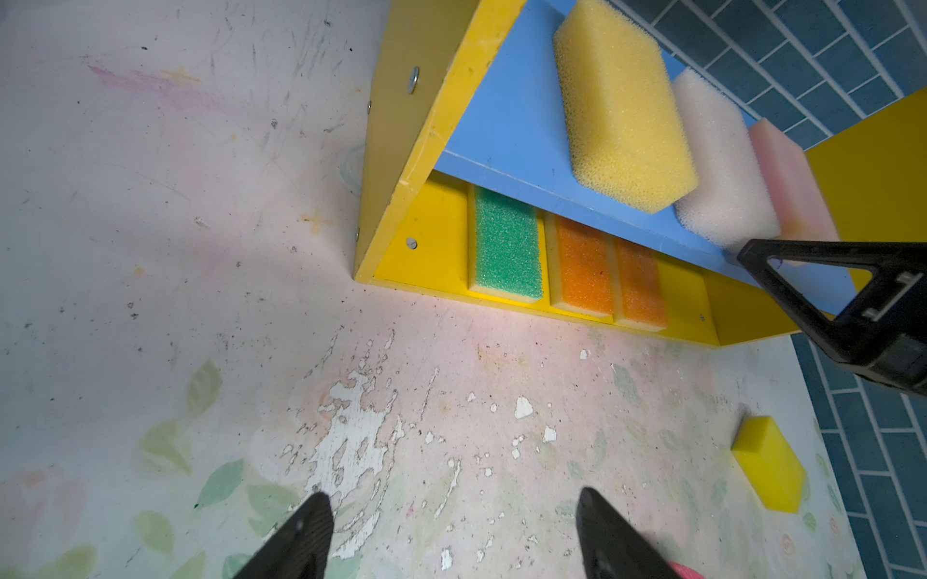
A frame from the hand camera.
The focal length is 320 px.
(1) If the wrist rolled 180 degrees so the camera is upside down, would the pale pink block located at (803,212) show up to the left or right of the orange sponge located at (577,246)?
Solution: Left
(2) Suppose the orange sponge located at (577,246) slid a tiny bit left within the picture. Would its on-screen distance from the pale pink block located at (803,212) grow?
Solution: Yes
